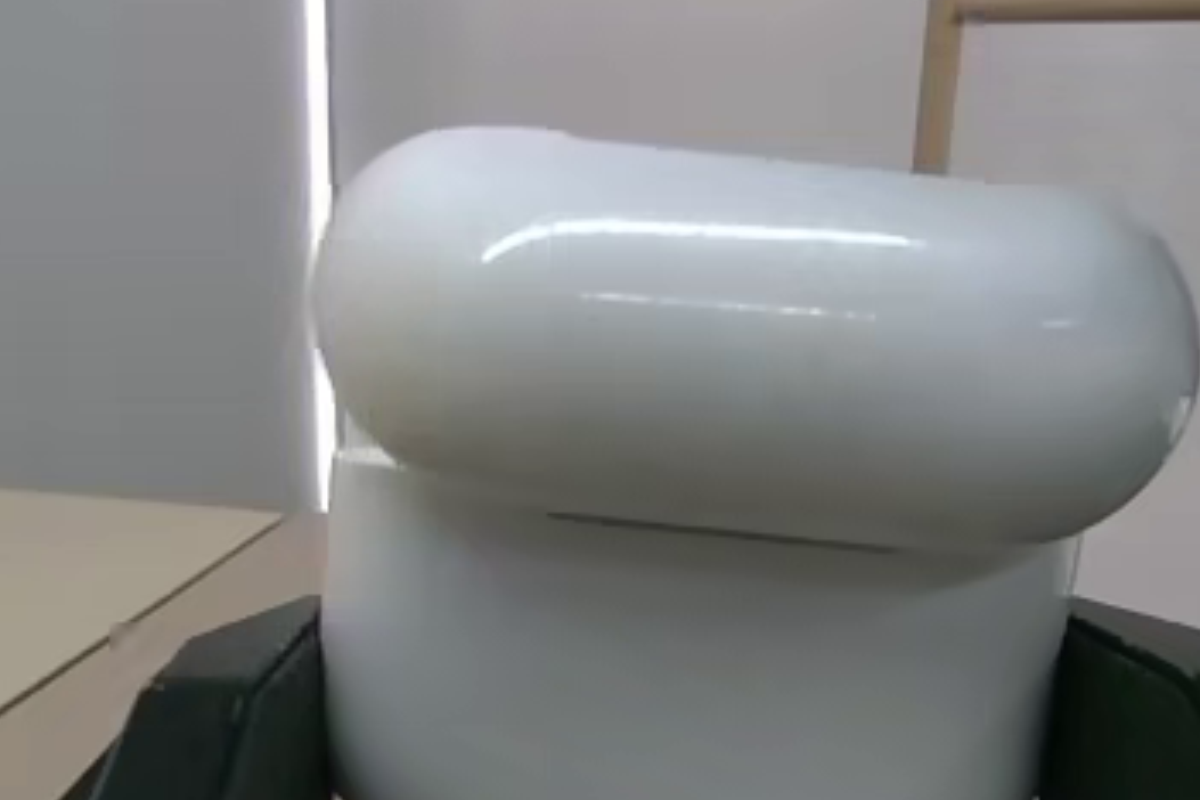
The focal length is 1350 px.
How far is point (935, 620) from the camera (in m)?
0.08
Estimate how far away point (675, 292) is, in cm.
7.1
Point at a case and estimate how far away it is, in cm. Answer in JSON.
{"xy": [736, 517], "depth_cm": 7.8}
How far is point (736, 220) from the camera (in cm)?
7.2
